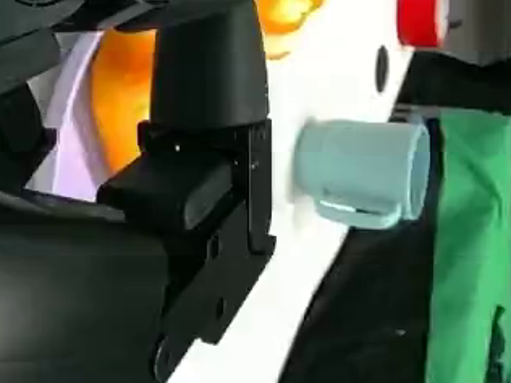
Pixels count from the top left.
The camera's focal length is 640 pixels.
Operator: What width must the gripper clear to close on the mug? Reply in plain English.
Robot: It's about 4.5 inches across.
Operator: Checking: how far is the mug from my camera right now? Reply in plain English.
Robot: Its depth is about 19.5 inches.
